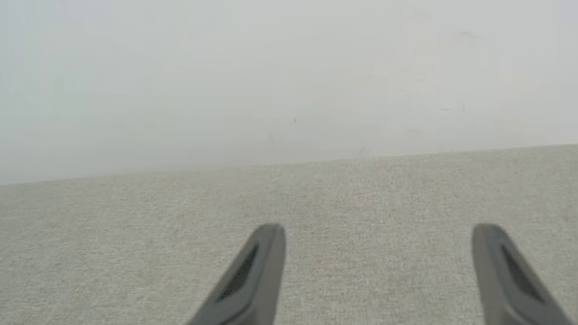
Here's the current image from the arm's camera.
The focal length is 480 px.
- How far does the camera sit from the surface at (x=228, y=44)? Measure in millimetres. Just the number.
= 637
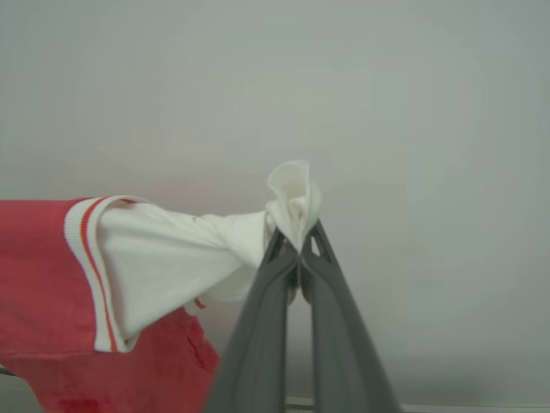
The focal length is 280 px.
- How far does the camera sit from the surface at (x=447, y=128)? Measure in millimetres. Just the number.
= 273
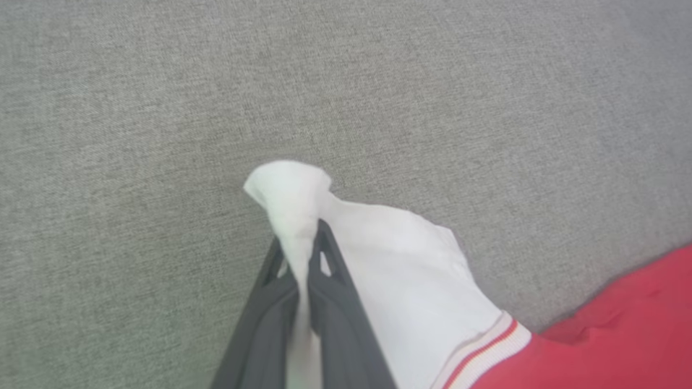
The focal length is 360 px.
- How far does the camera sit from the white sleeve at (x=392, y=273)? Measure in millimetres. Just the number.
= 159
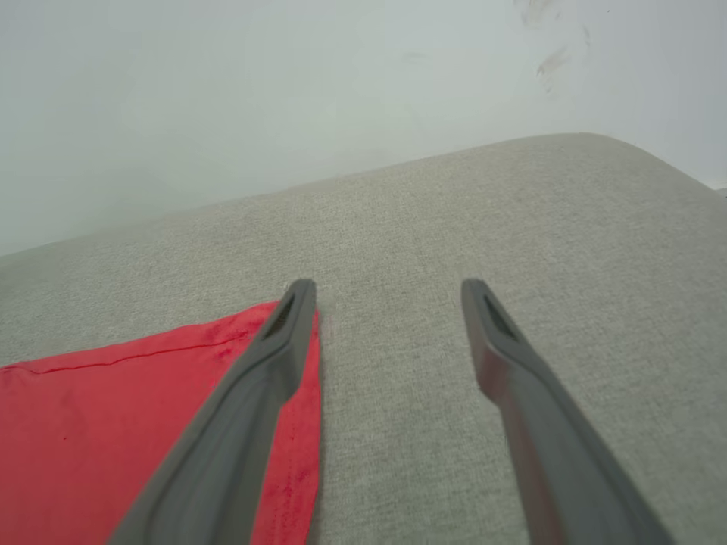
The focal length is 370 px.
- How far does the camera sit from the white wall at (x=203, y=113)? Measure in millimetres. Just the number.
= 527
